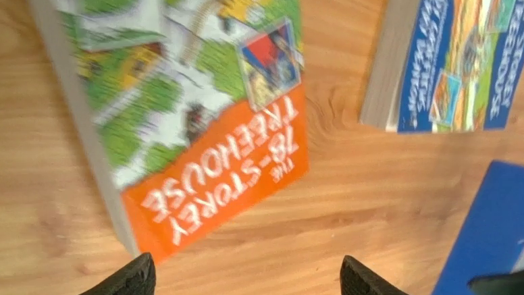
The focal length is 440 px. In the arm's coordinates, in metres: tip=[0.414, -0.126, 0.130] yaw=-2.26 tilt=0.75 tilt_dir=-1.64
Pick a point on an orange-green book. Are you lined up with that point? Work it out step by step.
Orange-green book: at (186, 94)
Going straight down, the gripper lands at: (138, 180)
Error right in the picture ≈ 0.030 m
Error up in the picture ≈ 0.038 m
Picture right, in the arm's axes = (cos(yaw), sin(yaw)) = (cos(-2.26), sin(-2.26)) = (-0.636, -0.772)
Picture up, in the arm's axes = (-sin(yaw), cos(yaw)) = (0.772, -0.636)
Move = error right × picture right + error up × picture up = 0.030 × (-0.636, -0.772) + 0.038 × (0.772, -0.636) = (0.010, -0.047) m
Target = tip + move = (0.414, -0.126) + (0.010, -0.047) = (0.424, -0.173) m
Distance to move = √(0.010² + (-0.047)²) = 0.048 m
Lined up (within 0.02 m)? 0.048 ≥ 0.02, so no
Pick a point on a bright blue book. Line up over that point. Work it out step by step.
Bright blue book: at (460, 48)
Going straight down, the gripper lands at: (138, 180)
Error right in the picture ≈ 0.281 m
Error up in the picture ≈ 0.043 m
Picture right, in the arm's axes = (cos(yaw), sin(yaw)) = (cos(-2.26), sin(-2.26)) = (-0.636, -0.772)
Picture up, in the arm's axes = (-sin(yaw), cos(yaw)) = (0.772, -0.636)
Move = error right × picture right + error up × picture up = 0.281 × (-0.636, -0.772) + 0.043 × (0.772, -0.636) = (-0.146, -0.244) m
Target = tip + move = (0.414, -0.126) + (-0.146, -0.244) = (0.268, -0.370) m
Distance to move = √((-0.146)² + (-0.244)²) = 0.284 m
Lined up already (within 0.02 m)? 0.284 ≥ 0.02, so no
